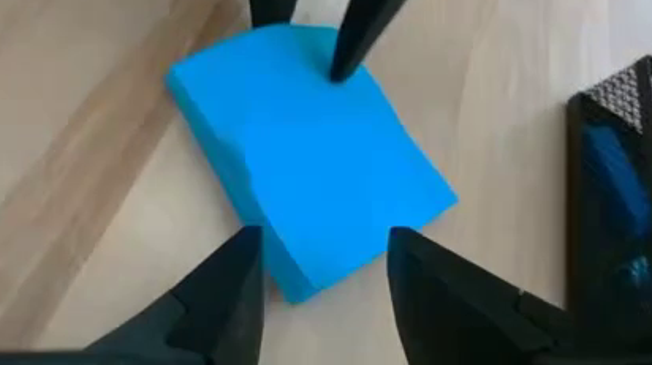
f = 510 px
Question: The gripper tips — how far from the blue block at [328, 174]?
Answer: The Euclidean distance from the gripper fingertips to the blue block at [328, 174] is 3.8 cm.

